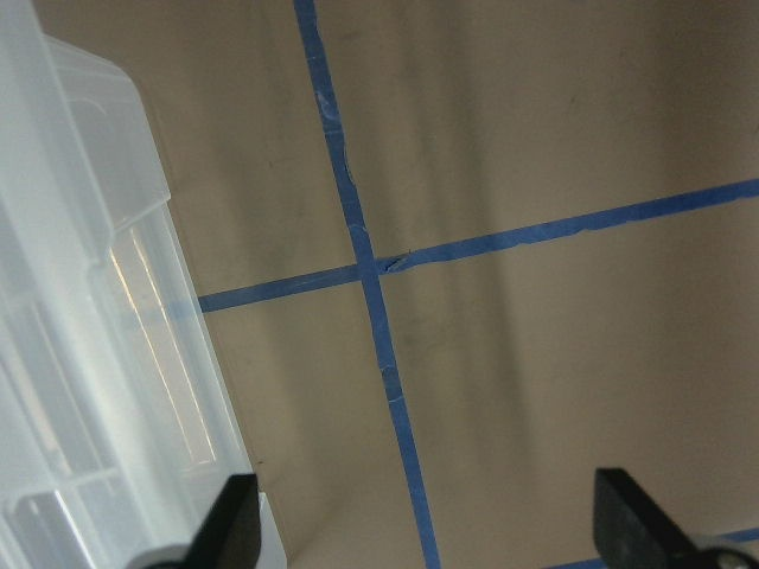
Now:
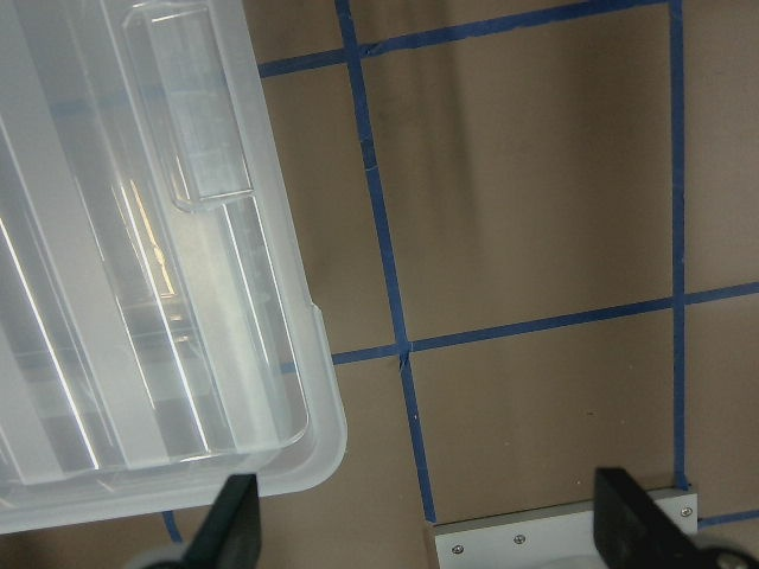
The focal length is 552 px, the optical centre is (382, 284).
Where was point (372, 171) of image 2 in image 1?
[397, 403]
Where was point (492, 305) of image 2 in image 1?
[551, 544]
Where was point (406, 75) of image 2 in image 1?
[438, 292]
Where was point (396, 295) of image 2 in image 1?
[430, 538]
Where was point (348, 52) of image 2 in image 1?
[362, 269]
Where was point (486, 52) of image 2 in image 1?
[542, 261]
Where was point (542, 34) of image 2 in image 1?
[616, 237]
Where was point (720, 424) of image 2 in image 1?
out of view
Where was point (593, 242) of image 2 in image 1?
[679, 470]
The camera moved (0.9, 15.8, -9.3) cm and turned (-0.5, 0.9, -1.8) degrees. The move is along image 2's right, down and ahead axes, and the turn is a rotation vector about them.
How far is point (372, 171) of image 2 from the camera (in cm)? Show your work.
Match in image 1: (397, 403)
Lens distortion: small
Corrected for the turn = (397, 403) rotated by (0.5, -0.9, 1.8) degrees = (385, 398)
Disparity in y = 398 - 171 = 227 px
Pixels from centre = 398 - 284 = 114 px
Depth = (focal length * move down - pixels from centre * move ahead) / disparity = (552 * 15.8 - 114 * (-9.3)) / 227 = (8721.6 - (-1060.2)) / 227 = 9781.8 / 227 = 43.1 cm
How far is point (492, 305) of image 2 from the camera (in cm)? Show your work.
Match in image 1: (551, 544)
Lens distortion: small
Corrected for the turn = (551, 544) rotated by (0.5, -0.9, 1.8) degrees = (533, 542)
Disparity in y = 542 - 305 = 237 px
Pixels from centre = 542 - 284 = 258 px
Depth = (focal length * move down - pixels from centre * move ahead) / disparity = (552 * 15.8 - 258 * (-9.3)) / 237 = (8721.6 - (-2399.4)) / 237 = 11121 / 237 = 46.9 cm
